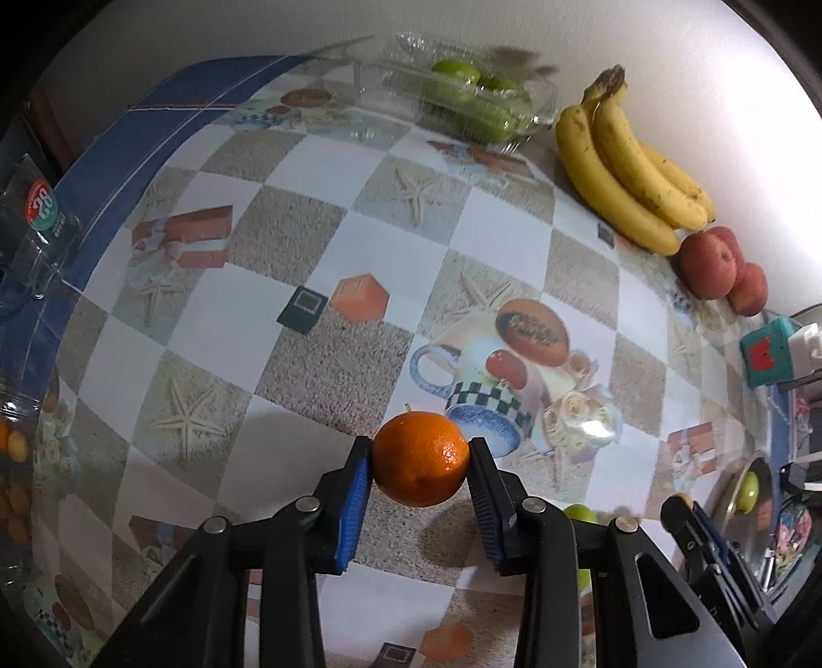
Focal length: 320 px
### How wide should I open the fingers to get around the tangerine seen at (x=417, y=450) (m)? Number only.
0.033

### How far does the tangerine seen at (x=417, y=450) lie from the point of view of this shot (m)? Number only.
0.096

